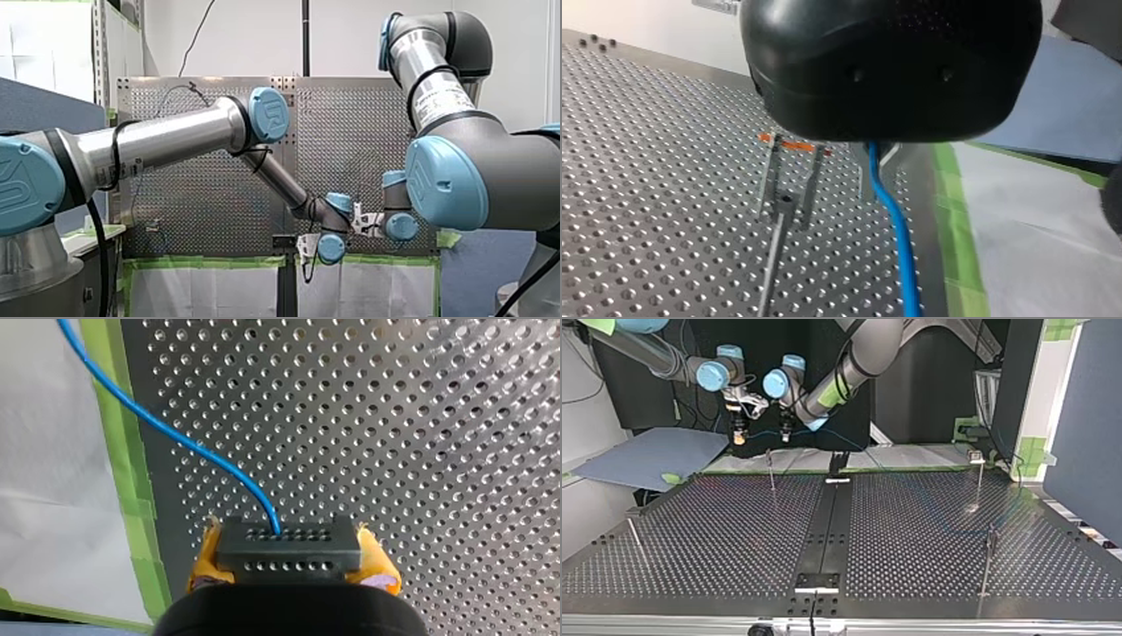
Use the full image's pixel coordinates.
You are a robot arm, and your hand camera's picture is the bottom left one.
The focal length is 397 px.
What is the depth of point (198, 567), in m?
0.12
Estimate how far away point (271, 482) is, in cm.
39.3
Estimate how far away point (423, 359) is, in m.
0.30
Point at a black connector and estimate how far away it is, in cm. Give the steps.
Location: (290, 548)
Edge pixels: (216, 549), (359, 549)
Size in the image = 359 − 216 = 143 px
True size ≈ 4.1 cm
Depth = focal length × true size ÷ size in the image = 397 × 4.1 ÷ 143 = 11.4 cm
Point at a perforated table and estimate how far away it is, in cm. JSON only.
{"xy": [428, 451], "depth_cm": 34.3}
